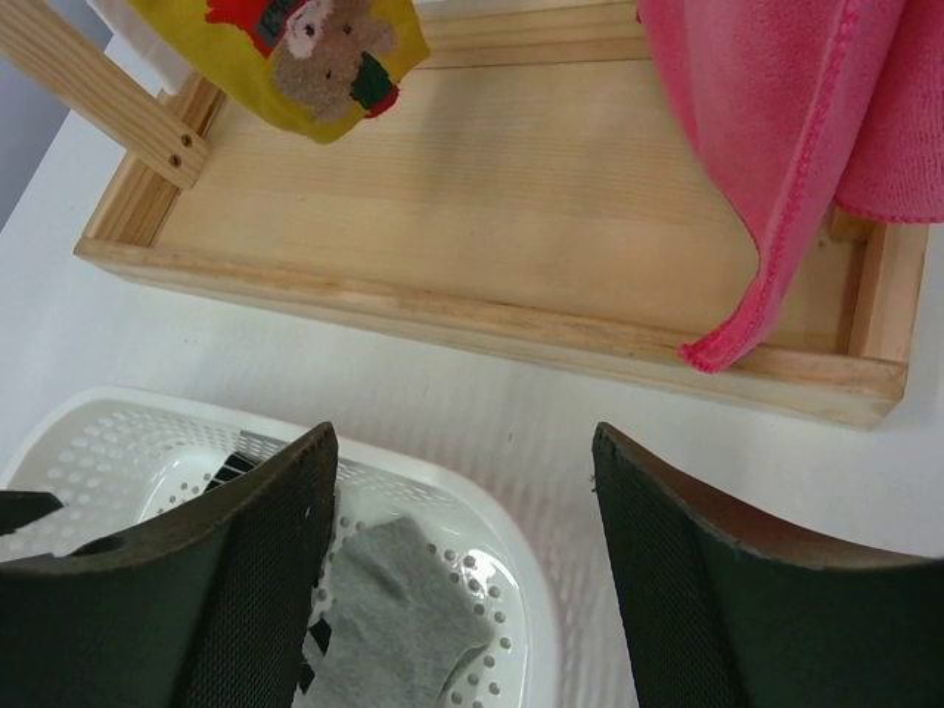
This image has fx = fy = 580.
With the white basket at (123, 453) as the reference, the yellow sock at (319, 67) lies to the right in the picture.
The correct sideways move for the gripper to avoid the grey sock at (407, 633) is to the right.
The way the grey sock at (407, 633) must go, vertically in the frame, to land at the white basket at (123, 453) is up.
Distance to the camera of the white basket at (123, 453), compared with the yellow sock at (319, 67): farther.
Vertical direction in the photo, the yellow sock at (319, 67) to the grey sock at (407, 633): down.
